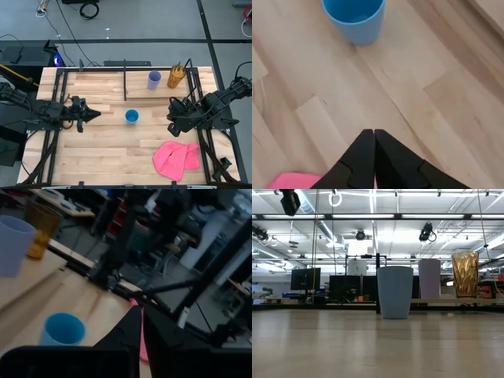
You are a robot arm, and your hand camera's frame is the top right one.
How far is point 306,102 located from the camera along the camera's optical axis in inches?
15.02

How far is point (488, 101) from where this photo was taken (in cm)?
37.0

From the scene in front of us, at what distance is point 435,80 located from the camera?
0.378 m

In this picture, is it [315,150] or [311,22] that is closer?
[315,150]

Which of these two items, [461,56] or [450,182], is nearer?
[450,182]

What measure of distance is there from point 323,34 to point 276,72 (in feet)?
0.327

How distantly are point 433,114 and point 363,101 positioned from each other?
4.03 inches

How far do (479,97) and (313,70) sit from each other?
25.0 centimetres

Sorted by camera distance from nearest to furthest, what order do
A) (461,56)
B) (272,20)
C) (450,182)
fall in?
(450,182), (461,56), (272,20)

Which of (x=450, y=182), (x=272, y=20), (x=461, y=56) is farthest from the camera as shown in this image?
(x=272, y=20)

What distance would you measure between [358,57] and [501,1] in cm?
21.0

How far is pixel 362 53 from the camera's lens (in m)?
0.391

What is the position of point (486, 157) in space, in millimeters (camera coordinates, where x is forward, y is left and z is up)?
(356, -147, -87)

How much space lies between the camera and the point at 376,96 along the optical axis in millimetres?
378

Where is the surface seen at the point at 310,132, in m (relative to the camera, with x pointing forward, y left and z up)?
(0.373, 0.103, -0.058)

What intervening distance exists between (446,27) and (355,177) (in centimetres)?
36.8

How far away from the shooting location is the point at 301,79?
38.8 centimetres

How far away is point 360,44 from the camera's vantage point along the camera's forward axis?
0.379 m

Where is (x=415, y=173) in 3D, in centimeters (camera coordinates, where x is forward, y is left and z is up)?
(6.9, -1.0, -2.1)

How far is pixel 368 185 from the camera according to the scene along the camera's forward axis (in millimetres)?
61

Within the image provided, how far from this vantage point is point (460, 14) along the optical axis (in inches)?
15.57

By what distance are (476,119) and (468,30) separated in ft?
0.439

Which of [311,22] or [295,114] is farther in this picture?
[311,22]
